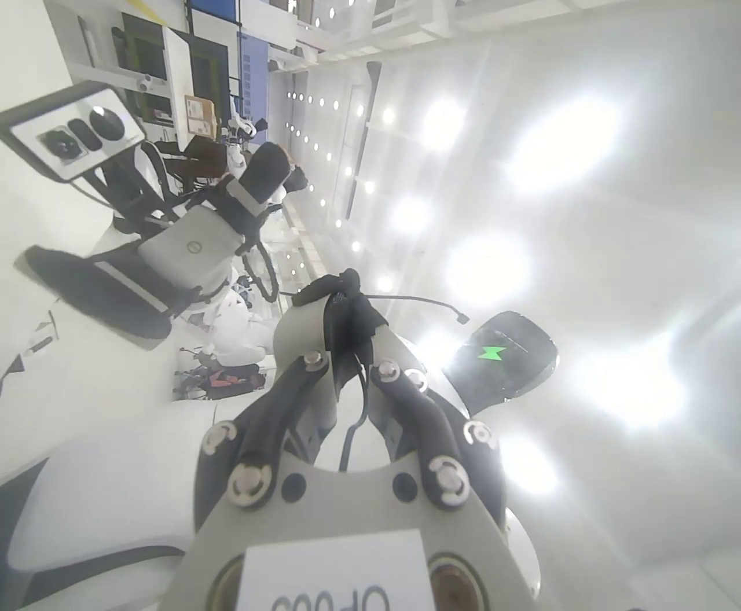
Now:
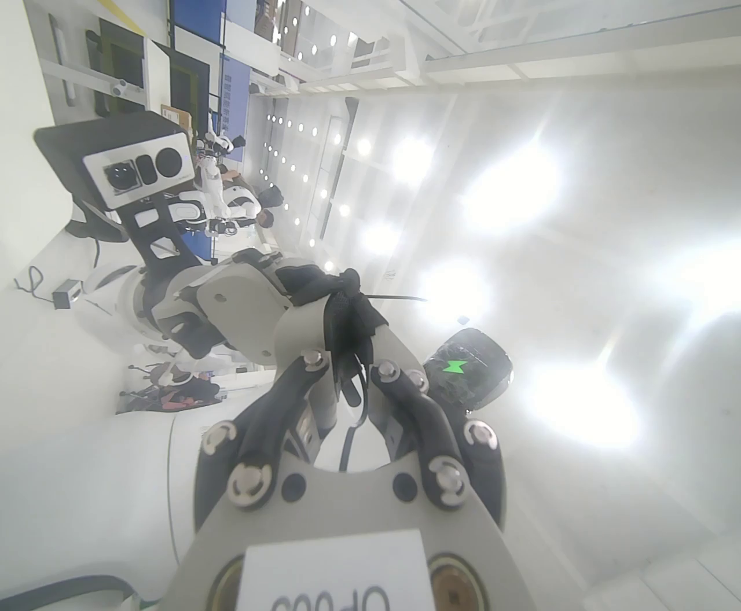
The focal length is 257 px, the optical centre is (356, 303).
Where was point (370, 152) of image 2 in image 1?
[395, 120]
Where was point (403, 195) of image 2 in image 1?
[432, 165]
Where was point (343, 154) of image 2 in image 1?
[366, 126]
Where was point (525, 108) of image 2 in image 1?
[577, 48]
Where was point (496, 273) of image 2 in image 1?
[538, 245]
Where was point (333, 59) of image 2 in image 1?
[352, 20]
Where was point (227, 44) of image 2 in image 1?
[243, 20]
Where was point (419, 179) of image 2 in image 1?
[449, 146]
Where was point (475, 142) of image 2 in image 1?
[514, 97]
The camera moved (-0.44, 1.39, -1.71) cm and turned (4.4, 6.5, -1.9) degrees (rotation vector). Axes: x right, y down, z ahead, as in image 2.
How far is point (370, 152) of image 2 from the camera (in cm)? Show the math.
Match in image 1: (395, 120)
Lens distortion: small
Without the rotation = (395, 120) rotated by (-4.4, -6.5, 1.9) degrees = (370, 151)
Parallax in y = 151 - 152 = -1 px, too small to triangulate
Depth by eye ~ 548.9 cm
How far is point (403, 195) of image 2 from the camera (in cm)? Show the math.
Match in image 1: (432, 165)
Lens distortion: small
Without the rotation = (432, 165) rotated by (-4.4, -6.5, 1.9) degrees = (403, 195)
Parallax in x = 403 - 403 = 0 px, too small to triangulate
Depth by eye ~ 501.9 cm
